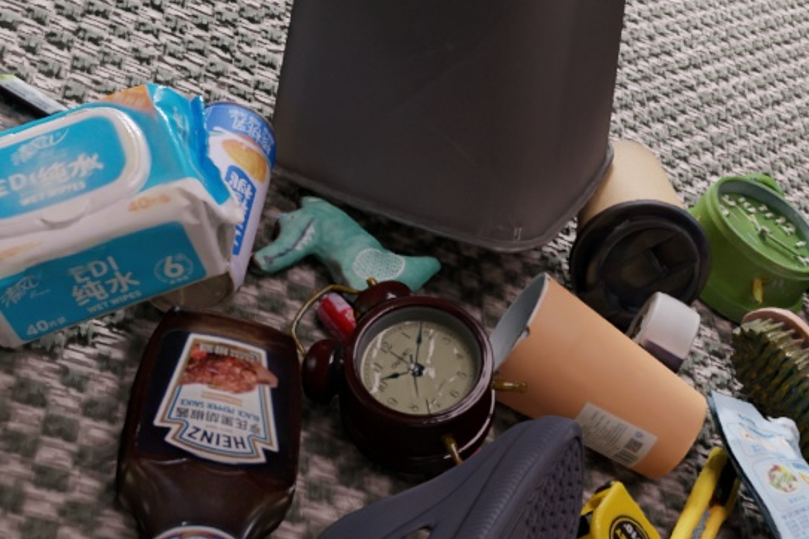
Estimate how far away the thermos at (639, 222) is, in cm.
92.0
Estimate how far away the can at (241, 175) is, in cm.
73.7
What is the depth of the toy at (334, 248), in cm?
78.6
